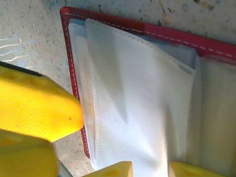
How far off is the red card holder @ x=222, y=45 from the hand's fingertips?
Options: 59 millimetres | 25 millimetres | 38 millimetres
59 millimetres
